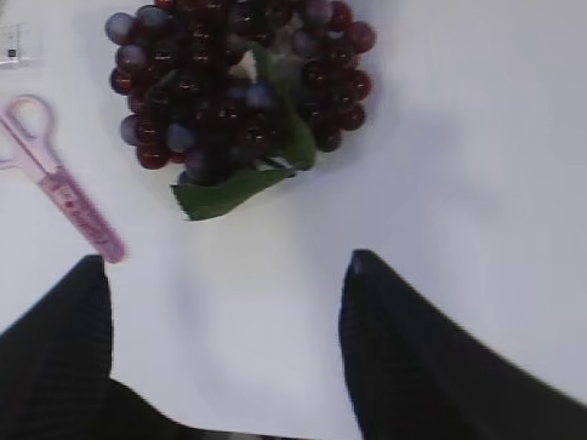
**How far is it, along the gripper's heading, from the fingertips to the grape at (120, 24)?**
Roughly 22.7 centimeters ahead of the tips.

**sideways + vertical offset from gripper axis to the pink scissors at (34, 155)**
Go 11.6 centimeters left and 9.0 centimeters down.

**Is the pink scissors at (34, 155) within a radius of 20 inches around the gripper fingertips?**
yes

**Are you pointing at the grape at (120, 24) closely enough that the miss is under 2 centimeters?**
no

